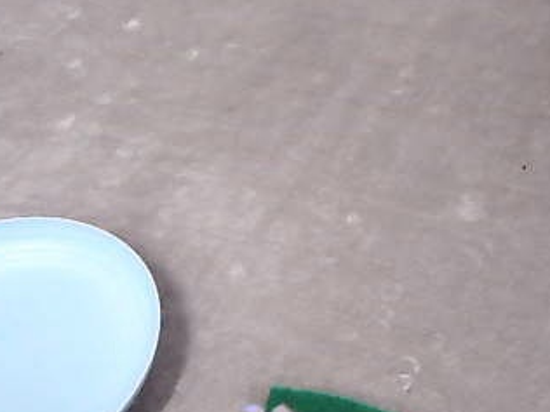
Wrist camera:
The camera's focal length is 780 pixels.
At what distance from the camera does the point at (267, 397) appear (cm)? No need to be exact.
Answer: I'd estimate 42 centimeters.
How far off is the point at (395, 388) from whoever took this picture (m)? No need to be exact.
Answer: I'd estimate 0.42 meters.
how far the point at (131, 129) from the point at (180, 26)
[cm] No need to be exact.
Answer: Somewhere around 15 centimeters.
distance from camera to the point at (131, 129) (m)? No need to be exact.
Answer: That's 0.61 meters.
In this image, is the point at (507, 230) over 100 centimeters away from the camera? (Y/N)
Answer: N.
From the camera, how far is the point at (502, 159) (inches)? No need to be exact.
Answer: Roughly 21 inches from the viewpoint.
